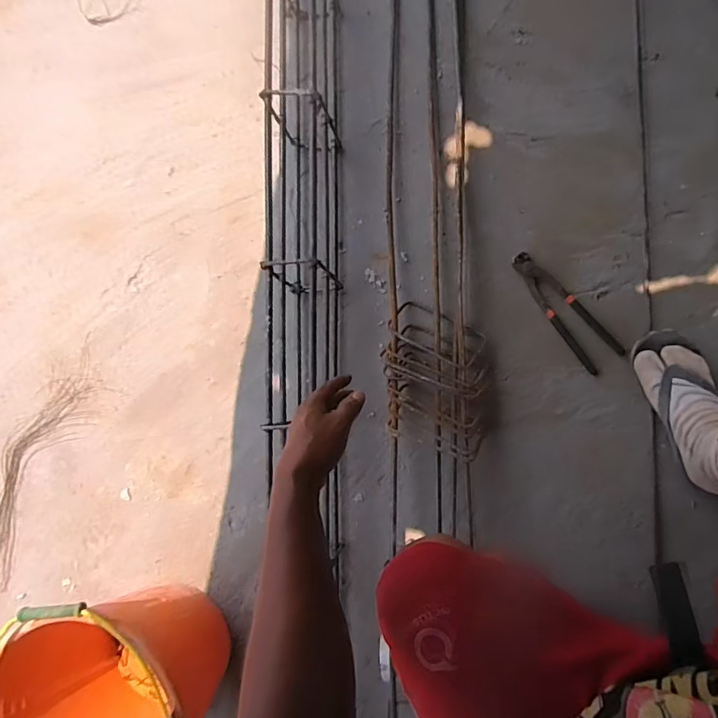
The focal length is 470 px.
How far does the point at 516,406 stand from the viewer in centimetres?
78.3

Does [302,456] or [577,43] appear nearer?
[302,456]

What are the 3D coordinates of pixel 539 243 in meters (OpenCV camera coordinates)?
(0.315, -0.196, 0.784)

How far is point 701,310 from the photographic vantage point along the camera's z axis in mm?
704

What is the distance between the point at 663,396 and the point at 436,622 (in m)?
0.505

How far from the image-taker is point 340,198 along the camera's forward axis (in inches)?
33.60

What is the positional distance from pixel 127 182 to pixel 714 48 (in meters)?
1.040

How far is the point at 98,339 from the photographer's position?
0.965 m

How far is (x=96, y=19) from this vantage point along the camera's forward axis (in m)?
0.991

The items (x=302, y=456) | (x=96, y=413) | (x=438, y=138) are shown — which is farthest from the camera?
(x=96, y=413)

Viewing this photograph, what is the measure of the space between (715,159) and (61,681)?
138.3 cm

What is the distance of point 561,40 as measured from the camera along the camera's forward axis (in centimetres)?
78.7

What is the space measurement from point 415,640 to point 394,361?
431 mm

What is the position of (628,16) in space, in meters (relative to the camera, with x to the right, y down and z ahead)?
(0.459, -0.573, 0.765)

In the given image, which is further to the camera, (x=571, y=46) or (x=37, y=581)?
(x=37, y=581)

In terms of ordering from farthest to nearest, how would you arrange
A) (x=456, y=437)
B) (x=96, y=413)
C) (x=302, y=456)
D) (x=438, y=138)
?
(x=96, y=413) → (x=438, y=138) → (x=456, y=437) → (x=302, y=456)

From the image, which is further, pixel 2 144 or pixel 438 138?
pixel 2 144

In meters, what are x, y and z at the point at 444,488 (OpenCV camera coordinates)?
(0.143, 0.211, 0.736)

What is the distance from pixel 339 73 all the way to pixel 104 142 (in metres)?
0.463

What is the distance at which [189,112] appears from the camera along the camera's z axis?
0.937 meters

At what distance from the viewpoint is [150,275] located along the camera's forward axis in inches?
37.47

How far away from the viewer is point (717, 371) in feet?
2.224

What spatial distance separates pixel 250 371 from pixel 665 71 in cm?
87.3
